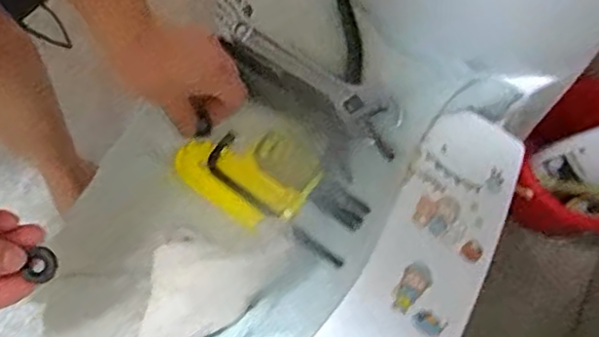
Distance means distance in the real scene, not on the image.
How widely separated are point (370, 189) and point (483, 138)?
0.118 meters

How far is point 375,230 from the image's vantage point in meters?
0.535

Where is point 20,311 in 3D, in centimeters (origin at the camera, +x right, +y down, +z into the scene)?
(-40.4, 20.6, 89.1)

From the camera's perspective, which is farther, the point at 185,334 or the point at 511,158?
the point at 511,158

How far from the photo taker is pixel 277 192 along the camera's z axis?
535 millimetres

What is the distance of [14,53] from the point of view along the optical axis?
641 mm

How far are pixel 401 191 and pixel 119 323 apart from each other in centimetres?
26.3

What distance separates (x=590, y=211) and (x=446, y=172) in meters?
0.435

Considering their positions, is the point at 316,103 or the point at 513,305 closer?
the point at 316,103

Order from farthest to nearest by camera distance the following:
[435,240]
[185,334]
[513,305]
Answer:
1. [513,305]
2. [435,240]
3. [185,334]

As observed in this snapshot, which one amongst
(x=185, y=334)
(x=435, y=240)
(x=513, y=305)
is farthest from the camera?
(x=513, y=305)

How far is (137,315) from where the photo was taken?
1.654ft

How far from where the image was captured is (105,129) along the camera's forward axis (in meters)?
1.026

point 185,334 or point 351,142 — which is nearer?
point 185,334

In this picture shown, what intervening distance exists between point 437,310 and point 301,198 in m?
0.147

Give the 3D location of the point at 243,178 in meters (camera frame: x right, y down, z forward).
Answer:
(-0.049, 0.009, 0.540)

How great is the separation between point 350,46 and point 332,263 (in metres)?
0.202

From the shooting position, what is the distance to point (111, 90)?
3.376 ft

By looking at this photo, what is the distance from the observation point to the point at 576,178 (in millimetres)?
889

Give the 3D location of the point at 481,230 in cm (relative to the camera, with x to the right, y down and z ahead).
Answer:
(15.9, 5.4, 53.8)

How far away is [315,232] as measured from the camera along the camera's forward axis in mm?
527

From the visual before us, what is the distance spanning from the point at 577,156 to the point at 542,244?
164mm

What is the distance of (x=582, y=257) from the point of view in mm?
924
